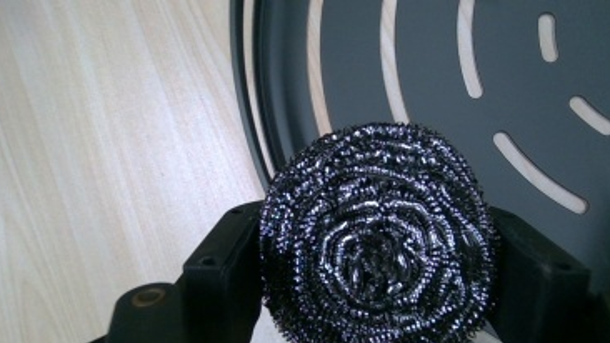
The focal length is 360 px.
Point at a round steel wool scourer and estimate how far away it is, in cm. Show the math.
Position in the image: (379, 237)
Edge pixels: (262, 250), (495, 250)
Size in the image = 495 − 262 = 233 px
Real size ≈ 4.4 cm
Distance = focal length × real size ÷ size in the image = 360 × 4.4 ÷ 233 = 6.8 cm
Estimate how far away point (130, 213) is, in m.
0.207
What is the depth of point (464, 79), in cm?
18.7
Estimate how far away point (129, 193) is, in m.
0.207
